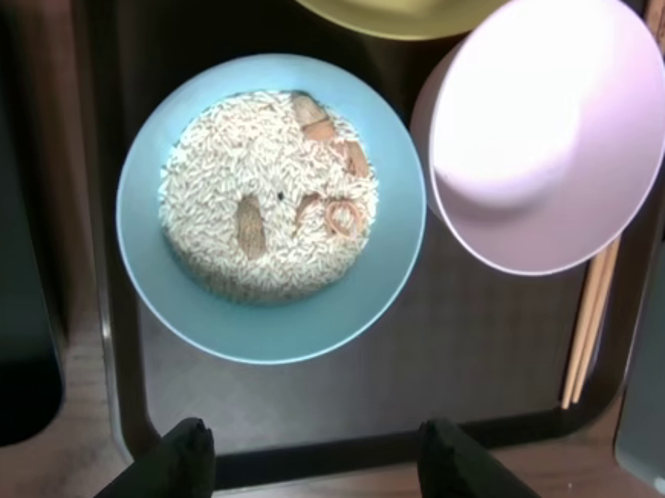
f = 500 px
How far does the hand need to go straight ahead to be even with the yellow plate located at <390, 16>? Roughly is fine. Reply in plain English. In the gripper's forward direction, the gap from the tips to the yellow plate located at <390, 16> measures 18 cm.
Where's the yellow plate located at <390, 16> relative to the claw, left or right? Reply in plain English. Horizontally, the yellow plate located at <390, 16> is offset from the gripper to the right.
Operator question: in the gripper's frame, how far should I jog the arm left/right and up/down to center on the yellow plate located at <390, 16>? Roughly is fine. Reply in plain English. To center the yellow plate located at <390, 16> on the tool axis, the gripper moves 4 cm to the right and 8 cm up.
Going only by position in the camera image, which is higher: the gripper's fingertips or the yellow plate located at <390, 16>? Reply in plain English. The yellow plate located at <390, 16> is higher in the camera image.
